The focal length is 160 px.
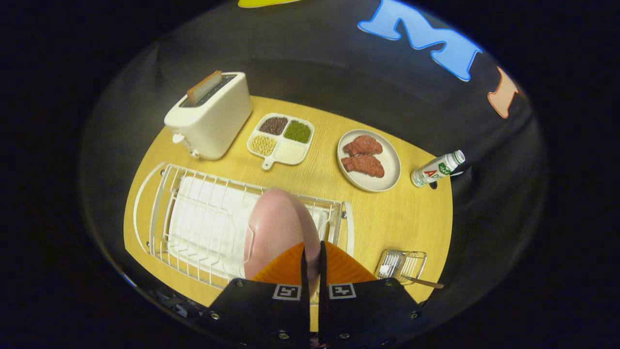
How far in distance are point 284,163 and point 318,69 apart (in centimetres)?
31.9

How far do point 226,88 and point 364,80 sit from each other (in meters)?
0.354

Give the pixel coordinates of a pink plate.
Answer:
(276, 228)

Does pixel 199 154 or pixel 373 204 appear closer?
pixel 199 154

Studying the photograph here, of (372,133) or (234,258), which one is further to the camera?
(372,133)

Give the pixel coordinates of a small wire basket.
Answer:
(402, 264)

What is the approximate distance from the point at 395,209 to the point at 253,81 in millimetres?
626

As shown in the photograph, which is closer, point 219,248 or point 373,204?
point 219,248

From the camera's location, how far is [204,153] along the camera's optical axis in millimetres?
288

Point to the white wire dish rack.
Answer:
(193, 228)

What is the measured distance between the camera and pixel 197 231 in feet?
0.857

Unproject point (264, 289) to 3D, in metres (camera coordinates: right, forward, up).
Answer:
(-0.027, 0.062, -0.066)

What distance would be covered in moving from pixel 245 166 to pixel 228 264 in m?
0.262

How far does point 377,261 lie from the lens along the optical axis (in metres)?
0.321

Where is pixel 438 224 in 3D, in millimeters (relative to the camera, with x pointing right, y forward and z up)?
(410, 389, -165)

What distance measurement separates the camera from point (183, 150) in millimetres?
323

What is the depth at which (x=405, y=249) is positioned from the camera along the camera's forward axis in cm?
34.2

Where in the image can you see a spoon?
(421,282)

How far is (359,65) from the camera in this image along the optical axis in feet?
0.971

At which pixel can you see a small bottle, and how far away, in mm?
(436, 169), 328 mm

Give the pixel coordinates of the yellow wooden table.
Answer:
[387,218]

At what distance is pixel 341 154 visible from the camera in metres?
0.401

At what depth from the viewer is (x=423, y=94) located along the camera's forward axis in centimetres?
31.2
